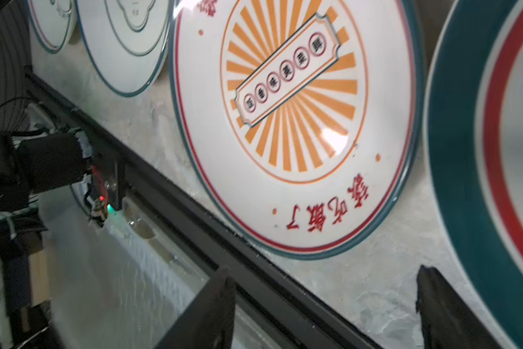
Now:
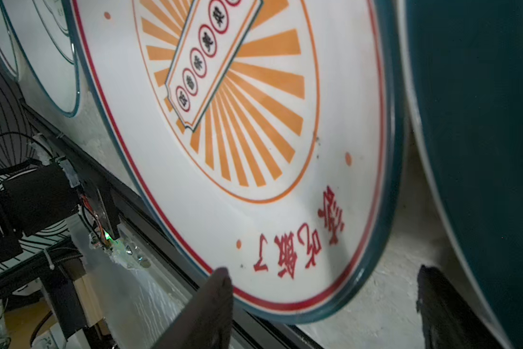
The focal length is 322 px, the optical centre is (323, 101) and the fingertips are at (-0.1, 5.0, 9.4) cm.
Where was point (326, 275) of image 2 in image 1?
[348, 227]
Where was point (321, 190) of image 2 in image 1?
[353, 176]
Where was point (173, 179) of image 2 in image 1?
[223, 158]
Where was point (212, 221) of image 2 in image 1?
[253, 194]
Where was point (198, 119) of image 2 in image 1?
[260, 119]
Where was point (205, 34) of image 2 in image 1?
[286, 66]
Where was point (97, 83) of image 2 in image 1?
[177, 76]
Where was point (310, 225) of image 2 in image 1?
[339, 198]
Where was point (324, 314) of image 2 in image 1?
[344, 249]
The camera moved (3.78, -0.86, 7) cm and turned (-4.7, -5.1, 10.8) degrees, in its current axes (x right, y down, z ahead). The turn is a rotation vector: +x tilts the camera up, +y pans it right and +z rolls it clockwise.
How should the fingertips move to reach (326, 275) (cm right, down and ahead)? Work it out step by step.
Same point in image 1: (348, 227)
Lens distortion: small
Corrected for the turn = (348, 227) rotated by (4.7, 5.1, -10.8) degrees = (396, 190)
Disparity in y = 190 - 275 = -85 px
Pixels from centre = 190 - 101 = 89 px
Depth = (focal length * move down - pixels from centre * move ahead) / disparity = (322 * (-0.86) - 89 * 7) / (-85) = (-276.92 - 623) / (-85) = -899.92 / (-85) = 10.6 cm
Right of the camera ≈ 0.1 cm
Down from the camera ≈ 5.4 cm
Offset = (right, down, depth) - fingertips = (0.1, 5.4, 10.6) - (-0.1, 5.0, 9.4) = (0.2, 0.4, 1.2) cm
Between the fingers? maybe
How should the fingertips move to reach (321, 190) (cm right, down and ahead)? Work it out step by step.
Same point in image 1: (353, 176)
Lens distortion: small
Corrected for the turn = (353, 176) rotated by (4.7, 5.1, -10.8) degrees = (393, 140)
Disparity in x = 393 - 321 = 72 px
Pixels from centre = 393 - 323 = 70 px
Depth = (focal length * move right - pixels from centre * move ahead) / disparity = (322 * 3.78 - 70 * 7) / 72 = (1217.16 - 490) / 72 = 727.16 / 72 = 10.1 cm
Right of the camera ≈ -0.1 cm
Down from the camera ≈ 2.6 cm
Offset = (right, down, depth) - fingertips = (-0.1, 2.6, 10.1) - (-0.1, 5.0, 9.4) = (0.0, -2.4, 0.7) cm
Between the fingers? no
